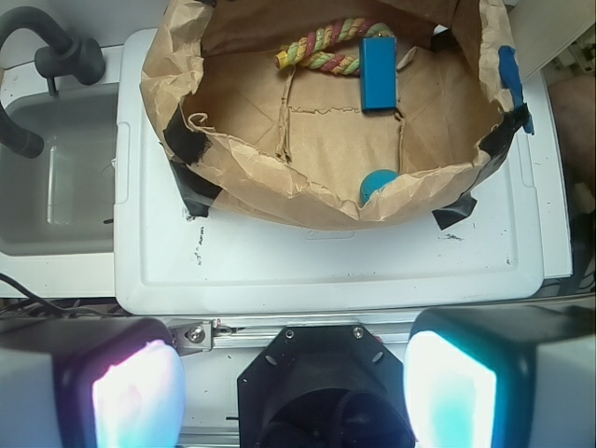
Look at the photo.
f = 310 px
1. Can you see the blue block? Reply YES or NO.
YES
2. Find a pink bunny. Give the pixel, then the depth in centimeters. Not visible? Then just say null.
null
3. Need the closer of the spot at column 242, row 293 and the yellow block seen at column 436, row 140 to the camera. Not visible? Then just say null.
null
4. Any bag in view? Reply YES or NO.
YES
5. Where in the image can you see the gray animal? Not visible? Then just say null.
null
